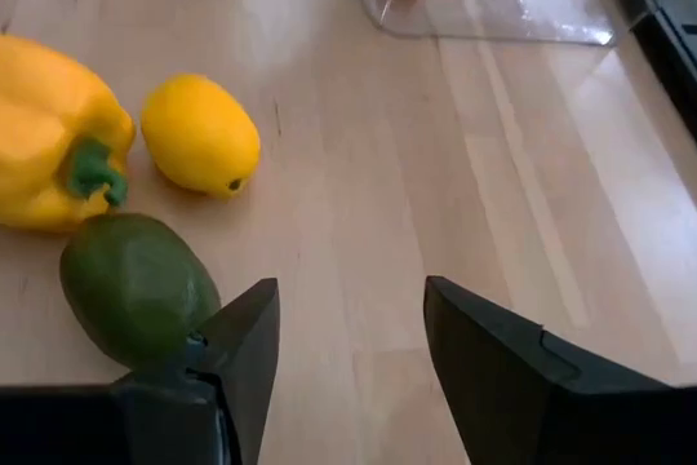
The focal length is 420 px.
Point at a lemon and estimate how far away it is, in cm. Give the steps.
Pixel: (200, 133)
Edges: (154, 91), (245, 182)
Span in the image = sqrt((245 - 154)**2 + (182 - 91)**2) = 129 px
Physical span ~ 6.2 cm
Depth = focal length * physical span / span in the image = 420 * 6.2 / 129 = 20.2 cm
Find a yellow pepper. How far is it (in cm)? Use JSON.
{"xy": [13, 128], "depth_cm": 15.5}
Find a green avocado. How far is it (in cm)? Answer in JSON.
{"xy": [136, 287], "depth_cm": 15.2}
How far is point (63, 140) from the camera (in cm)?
16.4
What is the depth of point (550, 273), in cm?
24.1
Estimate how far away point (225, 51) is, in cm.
27.1
